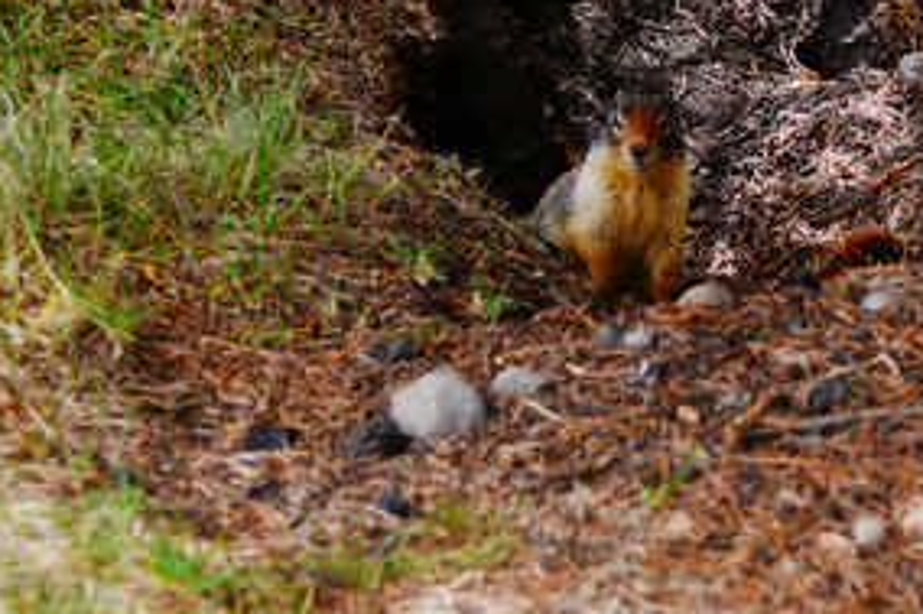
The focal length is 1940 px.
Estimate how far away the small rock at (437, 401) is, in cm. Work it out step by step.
Opposite edges: (388, 405), (486, 405)
Actual size: about 15.9 cm
Size in the image = 486 - 388 = 98 px
Depth = focal length * actual size / size in the image = 1940 * 15.9 / 98 = 314.8 cm
